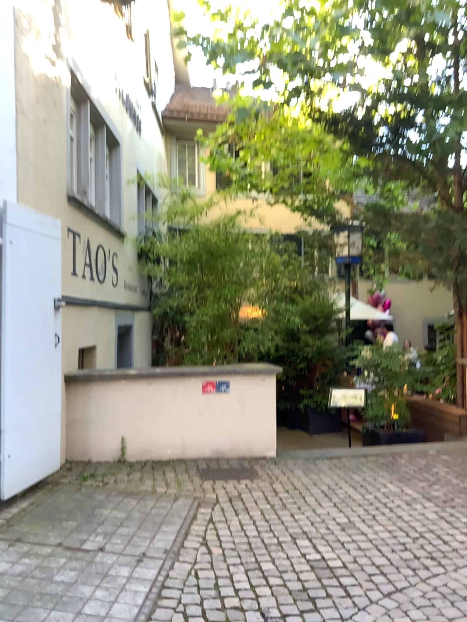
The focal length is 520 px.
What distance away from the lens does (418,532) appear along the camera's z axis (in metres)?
3.55

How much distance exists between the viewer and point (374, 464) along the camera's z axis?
4953 millimetres

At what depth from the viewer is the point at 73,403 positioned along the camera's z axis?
441 centimetres

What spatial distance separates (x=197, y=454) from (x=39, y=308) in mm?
2096

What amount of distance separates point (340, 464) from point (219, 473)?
1.22m

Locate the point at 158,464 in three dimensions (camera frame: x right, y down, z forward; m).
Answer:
(-0.68, 1.45, 4.73)

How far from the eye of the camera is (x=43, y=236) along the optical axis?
384 centimetres

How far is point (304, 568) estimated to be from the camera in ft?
9.76

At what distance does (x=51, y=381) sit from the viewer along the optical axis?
4.01 meters

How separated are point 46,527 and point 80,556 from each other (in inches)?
18.5

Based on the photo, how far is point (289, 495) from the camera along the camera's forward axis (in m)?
4.19

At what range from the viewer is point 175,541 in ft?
10.6

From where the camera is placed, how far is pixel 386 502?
13.4 feet

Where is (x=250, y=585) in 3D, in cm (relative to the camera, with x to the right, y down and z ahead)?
(9, 148, 273)

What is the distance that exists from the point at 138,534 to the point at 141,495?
2.32 ft

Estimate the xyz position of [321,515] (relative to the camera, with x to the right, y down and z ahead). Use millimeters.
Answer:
(651, 1551, 3820)
